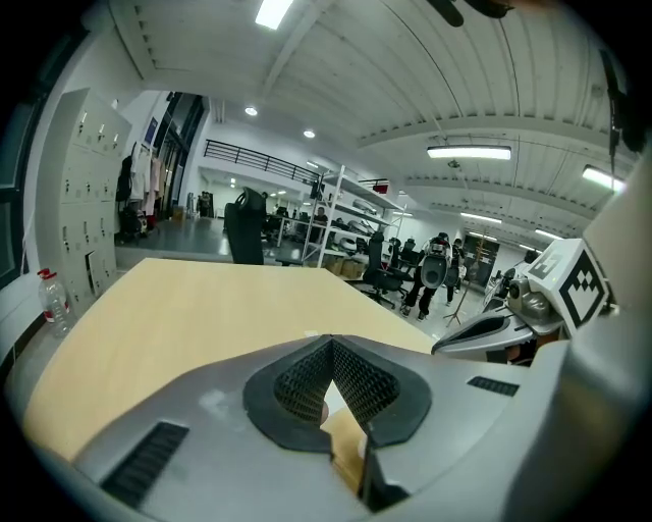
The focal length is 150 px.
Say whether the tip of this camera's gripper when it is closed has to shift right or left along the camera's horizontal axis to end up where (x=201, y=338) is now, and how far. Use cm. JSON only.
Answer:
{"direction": "left", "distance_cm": 27.4}

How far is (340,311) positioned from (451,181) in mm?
3961

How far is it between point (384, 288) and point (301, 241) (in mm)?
3528

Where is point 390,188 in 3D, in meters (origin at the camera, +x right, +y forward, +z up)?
(1.523, 3.468, 1.814)

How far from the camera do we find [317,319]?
0.44 m

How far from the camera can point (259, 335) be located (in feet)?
1.04

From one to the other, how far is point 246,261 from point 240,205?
0.35 meters

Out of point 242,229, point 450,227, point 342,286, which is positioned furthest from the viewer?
point 450,227

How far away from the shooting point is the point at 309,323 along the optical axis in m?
0.41

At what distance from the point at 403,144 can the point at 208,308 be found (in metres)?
3.26

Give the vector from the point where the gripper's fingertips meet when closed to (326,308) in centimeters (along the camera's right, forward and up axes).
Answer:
(-1.7, 40.8, -10.9)

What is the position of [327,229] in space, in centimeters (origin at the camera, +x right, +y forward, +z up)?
(-2.2, 218.9, 45.2)

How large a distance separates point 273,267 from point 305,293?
0.28m

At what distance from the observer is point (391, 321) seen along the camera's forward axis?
0.52 meters

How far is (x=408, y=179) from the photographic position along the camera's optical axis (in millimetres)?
3529

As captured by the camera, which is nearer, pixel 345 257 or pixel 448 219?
pixel 345 257

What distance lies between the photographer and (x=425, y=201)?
4502mm

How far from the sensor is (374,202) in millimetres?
3154

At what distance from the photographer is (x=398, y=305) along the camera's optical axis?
264.8cm

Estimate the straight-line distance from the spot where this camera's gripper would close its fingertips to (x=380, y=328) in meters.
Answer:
0.42

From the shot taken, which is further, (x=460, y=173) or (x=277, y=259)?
(x=460, y=173)

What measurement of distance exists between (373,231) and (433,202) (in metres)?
3.14

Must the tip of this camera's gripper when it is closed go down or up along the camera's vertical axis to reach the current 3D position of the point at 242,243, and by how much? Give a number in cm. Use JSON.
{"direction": "up", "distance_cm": 16.7}

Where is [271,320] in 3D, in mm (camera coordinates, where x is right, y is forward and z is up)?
(-153, 382, -158)

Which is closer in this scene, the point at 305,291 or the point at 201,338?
the point at 201,338

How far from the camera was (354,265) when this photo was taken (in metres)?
2.73

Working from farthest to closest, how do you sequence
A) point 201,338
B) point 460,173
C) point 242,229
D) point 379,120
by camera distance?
1. point 460,173
2. point 379,120
3. point 242,229
4. point 201,338
